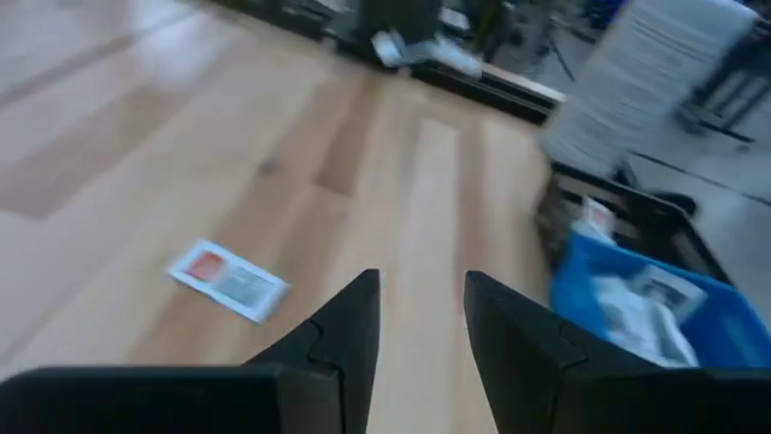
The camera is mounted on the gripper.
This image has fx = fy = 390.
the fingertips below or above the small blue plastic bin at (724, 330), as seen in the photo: above
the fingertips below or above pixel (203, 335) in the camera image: above
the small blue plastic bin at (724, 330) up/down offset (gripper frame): down: 13.2 cm
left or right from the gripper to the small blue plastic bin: right
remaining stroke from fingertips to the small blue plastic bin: 15.6 cm
